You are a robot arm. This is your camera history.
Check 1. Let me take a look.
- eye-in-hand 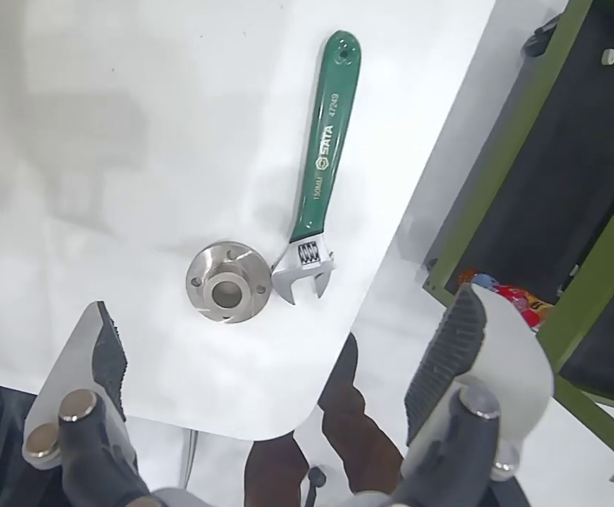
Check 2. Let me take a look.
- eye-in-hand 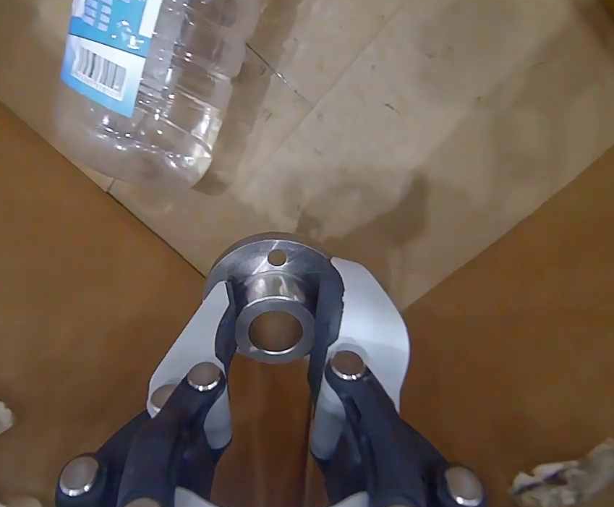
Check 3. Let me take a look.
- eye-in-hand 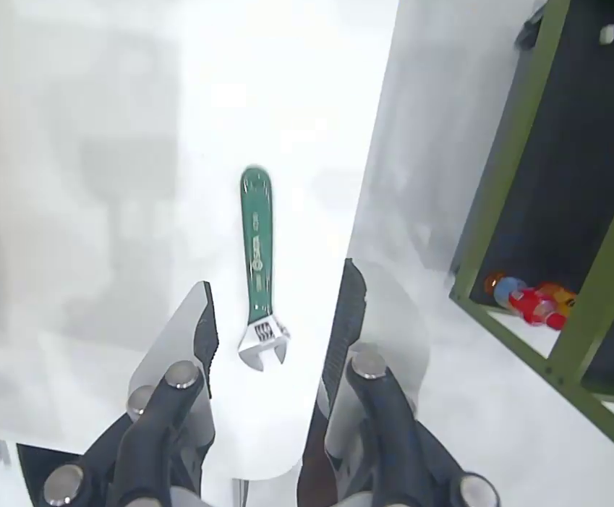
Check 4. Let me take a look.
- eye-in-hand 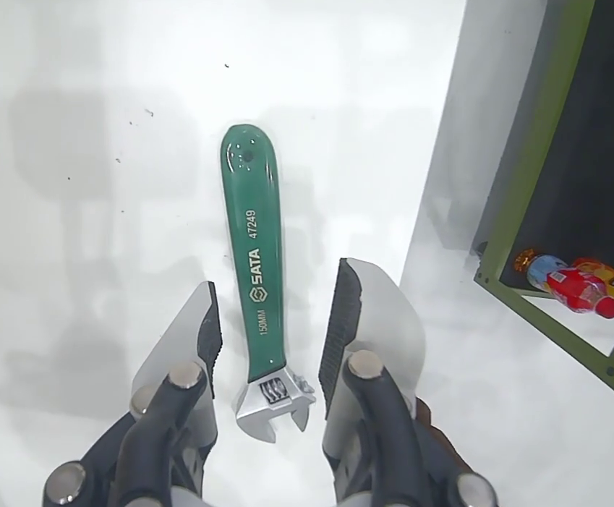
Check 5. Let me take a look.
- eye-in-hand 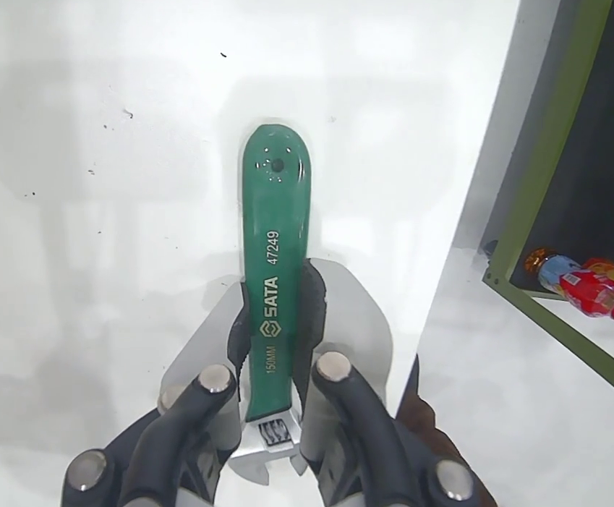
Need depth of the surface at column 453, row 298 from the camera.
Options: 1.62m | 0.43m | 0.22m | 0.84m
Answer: 0.84m
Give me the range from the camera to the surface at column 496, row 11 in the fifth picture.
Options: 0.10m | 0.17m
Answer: 0.10m
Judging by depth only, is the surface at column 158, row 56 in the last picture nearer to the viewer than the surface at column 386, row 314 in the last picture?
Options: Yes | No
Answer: Yes
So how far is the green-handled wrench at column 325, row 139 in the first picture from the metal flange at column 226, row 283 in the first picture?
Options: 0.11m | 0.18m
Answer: 0.11m
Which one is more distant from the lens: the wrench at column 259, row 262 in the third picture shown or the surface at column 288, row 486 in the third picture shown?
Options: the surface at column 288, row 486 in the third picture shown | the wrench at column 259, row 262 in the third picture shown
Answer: the surface at column 288, row 486 in the third picture shown
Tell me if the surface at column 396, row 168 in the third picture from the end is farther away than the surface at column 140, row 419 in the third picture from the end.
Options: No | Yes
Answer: Yes
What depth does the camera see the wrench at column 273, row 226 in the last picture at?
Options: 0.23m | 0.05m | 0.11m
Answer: 0.11m
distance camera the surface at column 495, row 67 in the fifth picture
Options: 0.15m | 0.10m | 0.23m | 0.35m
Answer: 0.10m
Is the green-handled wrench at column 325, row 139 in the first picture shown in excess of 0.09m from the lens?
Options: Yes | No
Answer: Yes
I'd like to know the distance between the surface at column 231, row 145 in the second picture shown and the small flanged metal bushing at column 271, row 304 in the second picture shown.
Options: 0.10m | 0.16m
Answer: 0.10m
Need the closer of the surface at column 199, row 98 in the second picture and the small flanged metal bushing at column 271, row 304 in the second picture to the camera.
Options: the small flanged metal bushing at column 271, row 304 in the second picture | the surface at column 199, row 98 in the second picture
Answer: the small flanged metal bushing at column 271, row 304 in the second picture
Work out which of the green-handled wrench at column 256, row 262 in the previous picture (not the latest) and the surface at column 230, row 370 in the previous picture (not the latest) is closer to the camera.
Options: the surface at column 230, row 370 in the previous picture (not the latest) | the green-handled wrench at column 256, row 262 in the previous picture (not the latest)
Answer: the green-handled wrench at column 256, row 262 in the previous picture (not the latest)
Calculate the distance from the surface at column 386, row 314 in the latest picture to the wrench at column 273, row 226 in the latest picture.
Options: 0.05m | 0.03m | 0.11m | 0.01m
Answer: 0.05m
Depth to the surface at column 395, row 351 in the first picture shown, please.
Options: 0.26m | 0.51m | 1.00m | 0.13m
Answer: 1.00m
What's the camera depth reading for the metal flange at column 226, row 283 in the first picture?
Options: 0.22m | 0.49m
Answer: 0.22m
